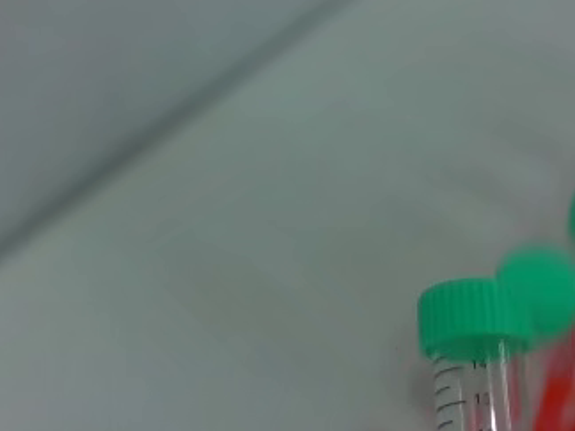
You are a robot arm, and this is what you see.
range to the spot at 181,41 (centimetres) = 45
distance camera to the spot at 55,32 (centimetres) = 39
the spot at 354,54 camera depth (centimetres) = 52
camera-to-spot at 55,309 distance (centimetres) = 40
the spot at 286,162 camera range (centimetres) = 46
